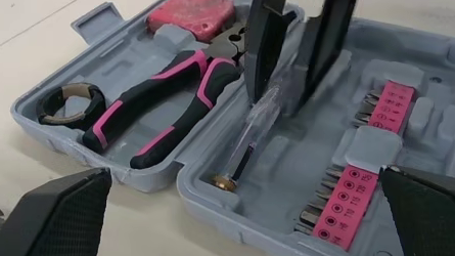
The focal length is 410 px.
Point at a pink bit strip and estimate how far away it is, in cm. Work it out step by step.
Location: (343, 215)
Endpoints: (330, 198), (364, 213)
Apparent size = sqrt((364 - 330)**2 + (213 - 198)**2) = 37 px
Real size ~ 1.6 cm
Depth = focal length * real size / apparent size = 410 * 1.6 / 37 = 17.7 cm
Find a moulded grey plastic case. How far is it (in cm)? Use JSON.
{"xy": [449, 70], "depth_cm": 26.6}
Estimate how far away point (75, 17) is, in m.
0.381
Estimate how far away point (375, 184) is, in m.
0.187
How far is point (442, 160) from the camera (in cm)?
20.6
